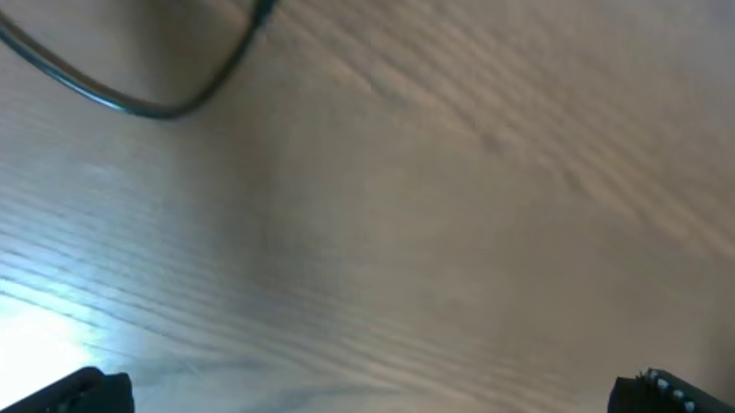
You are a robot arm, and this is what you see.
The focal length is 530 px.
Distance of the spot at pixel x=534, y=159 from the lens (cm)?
39.6
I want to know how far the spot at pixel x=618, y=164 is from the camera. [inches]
16.9
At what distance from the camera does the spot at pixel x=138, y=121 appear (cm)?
28.6
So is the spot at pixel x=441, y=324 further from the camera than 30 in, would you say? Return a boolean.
False
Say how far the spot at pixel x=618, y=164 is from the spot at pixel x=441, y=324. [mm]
200
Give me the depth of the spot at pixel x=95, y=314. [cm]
28.8
